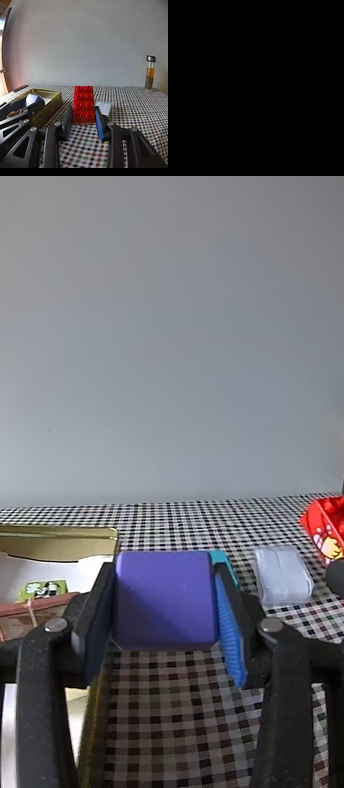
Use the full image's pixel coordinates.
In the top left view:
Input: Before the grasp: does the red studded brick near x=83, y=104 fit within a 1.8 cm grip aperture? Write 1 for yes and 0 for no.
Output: 0
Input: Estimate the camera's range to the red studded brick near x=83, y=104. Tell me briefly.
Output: The red studded brick near x=83, y=104 appears at a camera distance of 11.3 cm.
